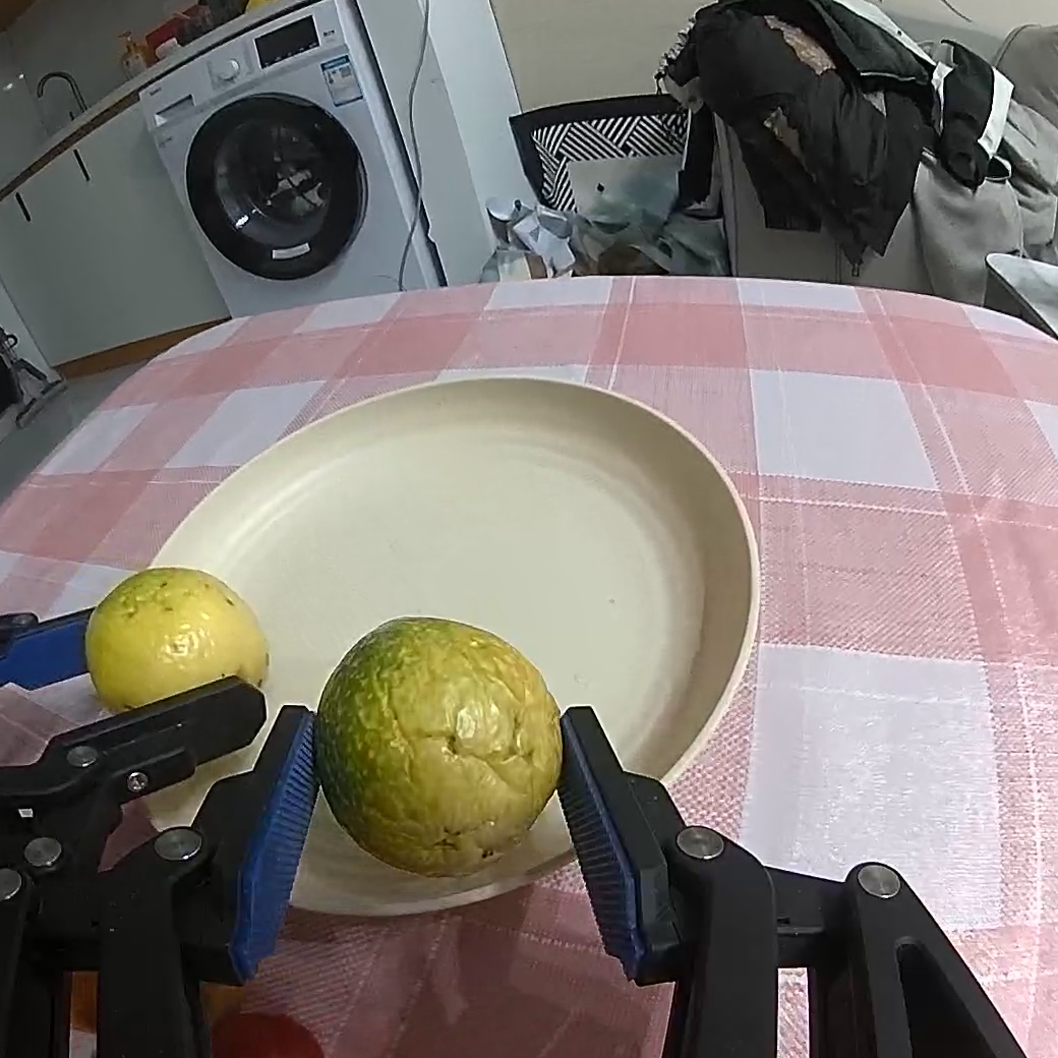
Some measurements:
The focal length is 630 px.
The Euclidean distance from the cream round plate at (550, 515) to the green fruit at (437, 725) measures 126 millimetres.
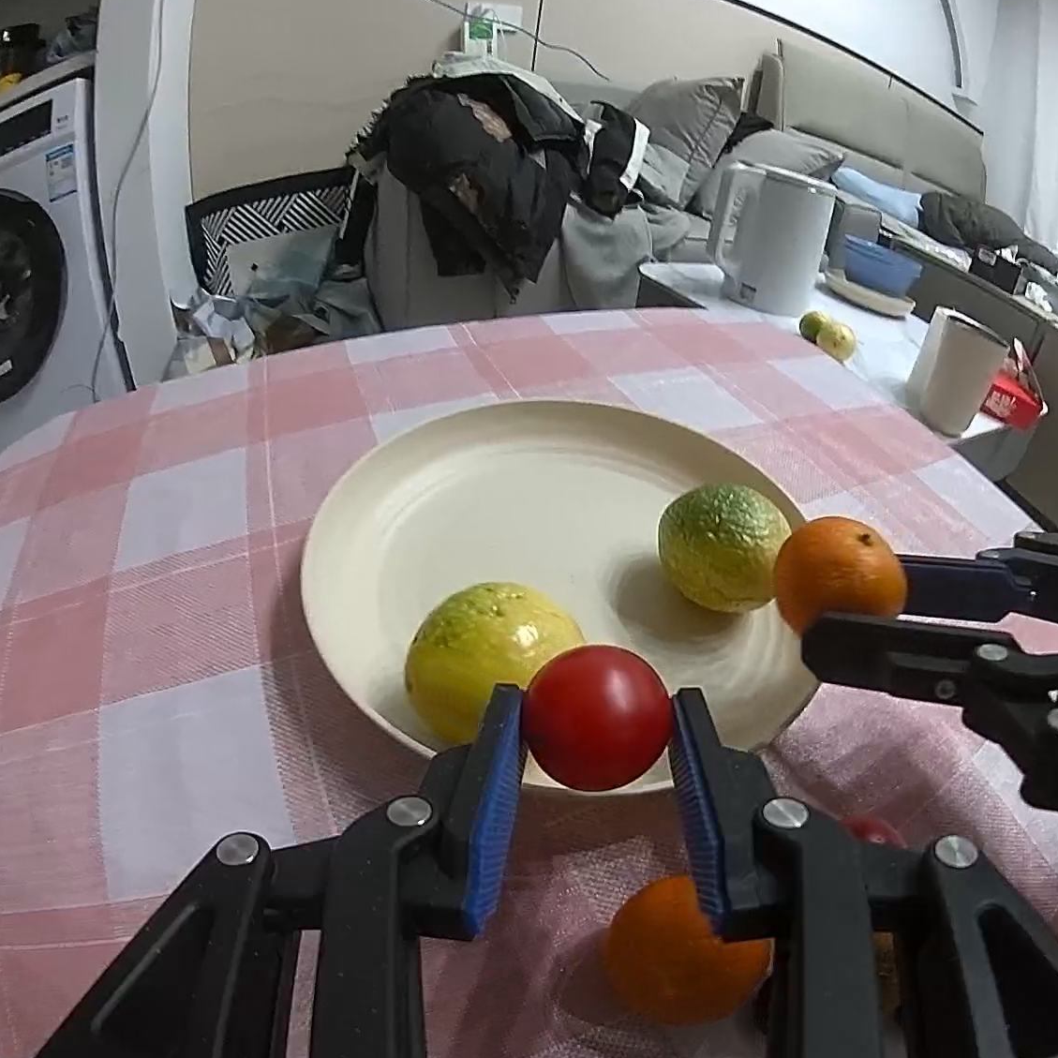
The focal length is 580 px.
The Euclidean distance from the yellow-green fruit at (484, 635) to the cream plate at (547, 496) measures 122 millimetres.
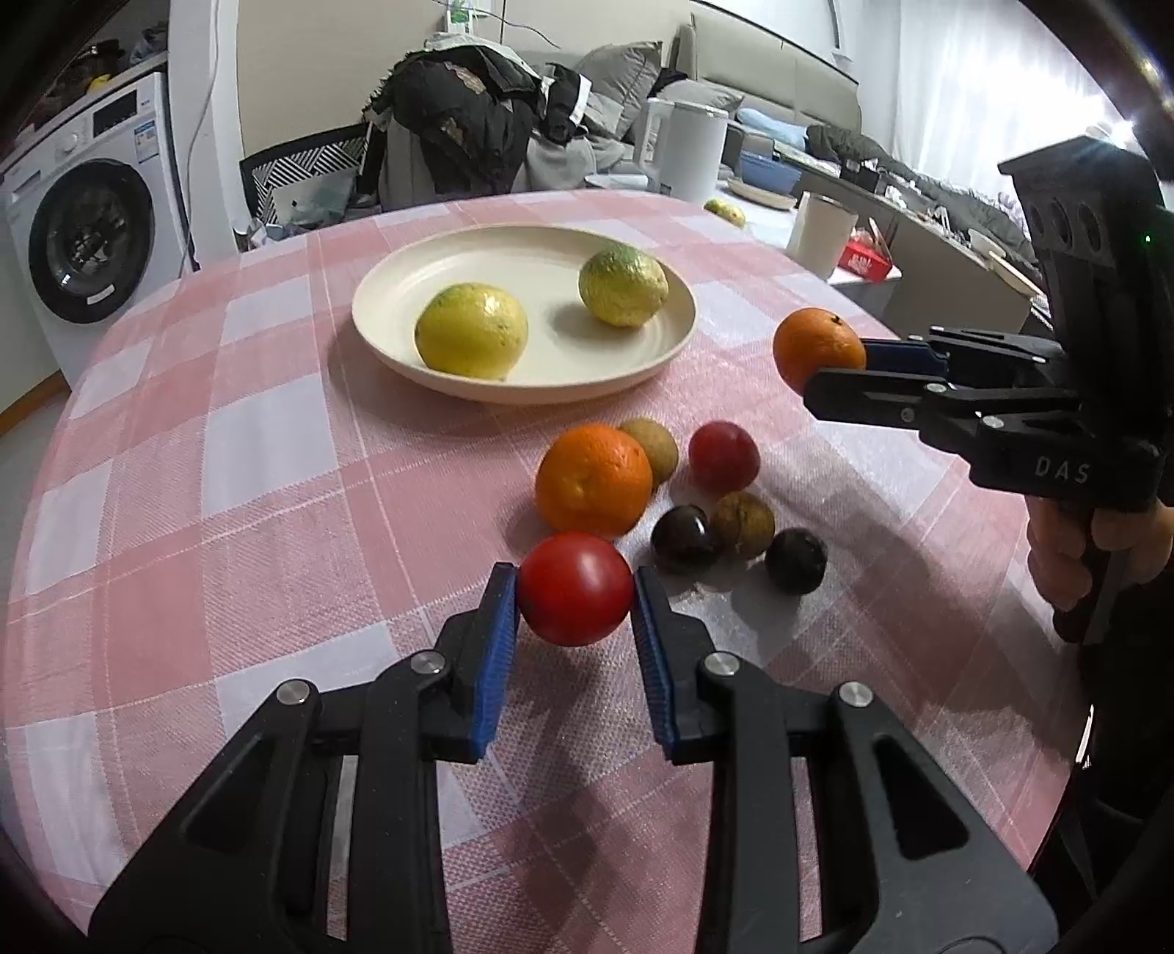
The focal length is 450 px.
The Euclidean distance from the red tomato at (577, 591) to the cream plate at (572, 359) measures 153 millimetres.
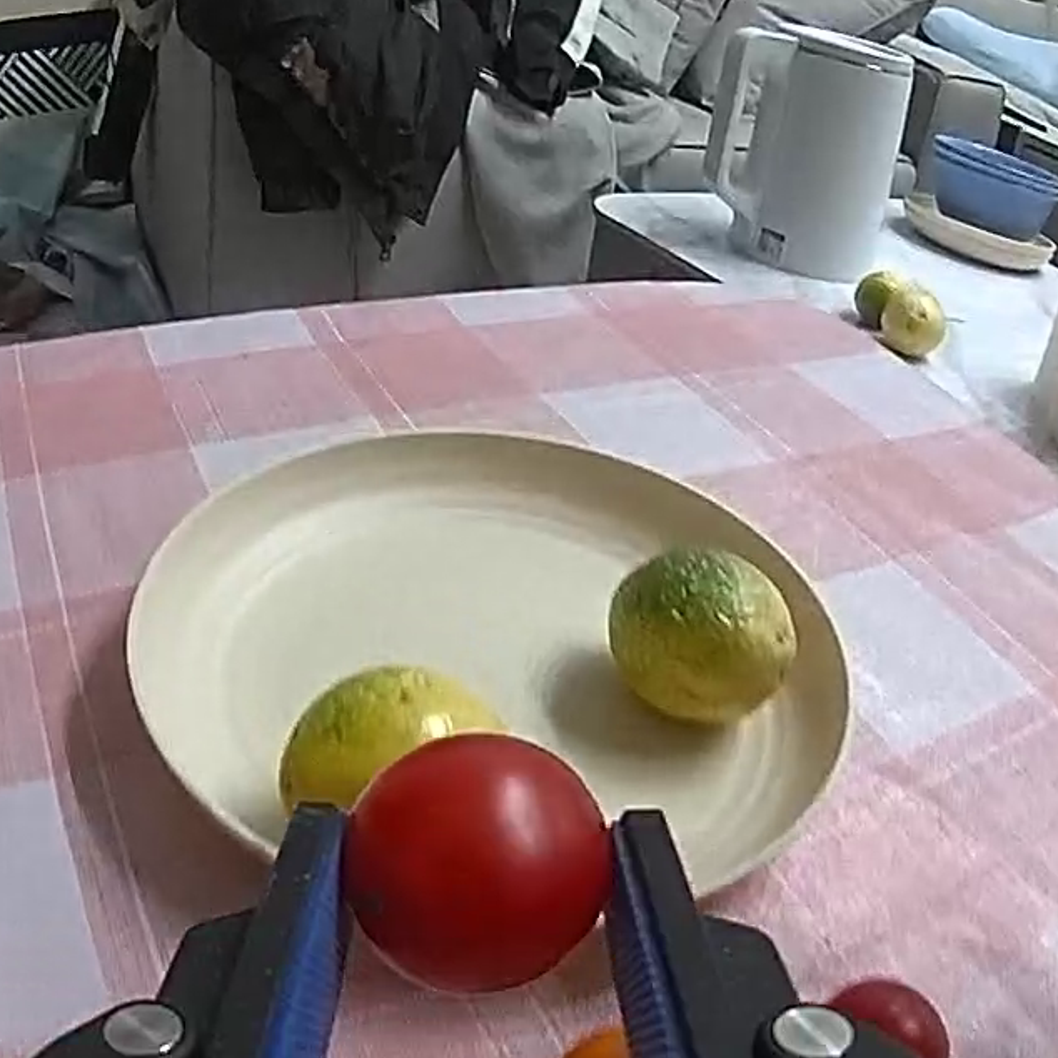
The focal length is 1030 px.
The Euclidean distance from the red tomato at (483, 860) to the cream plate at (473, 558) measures 230 millimetres.
